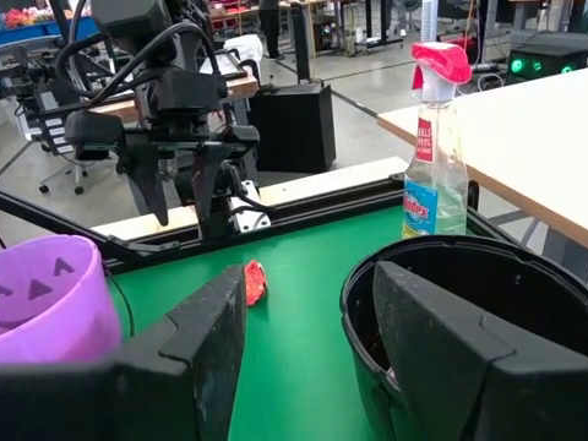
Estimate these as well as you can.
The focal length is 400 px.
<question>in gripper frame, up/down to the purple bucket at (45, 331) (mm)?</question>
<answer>That's 164 mm down, gripper frame.</answer>
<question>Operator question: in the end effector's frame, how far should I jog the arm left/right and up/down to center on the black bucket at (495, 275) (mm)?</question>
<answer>Move 187 mm to the right and 113 mm down.</answer>
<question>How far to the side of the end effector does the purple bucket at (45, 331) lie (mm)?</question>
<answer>Something like 212 mm to the left.</answer>
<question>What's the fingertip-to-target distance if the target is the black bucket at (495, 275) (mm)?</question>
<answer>roughly 304 mm</answer>
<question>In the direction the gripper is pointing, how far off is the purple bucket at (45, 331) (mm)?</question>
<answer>200 mm forward.</answer>
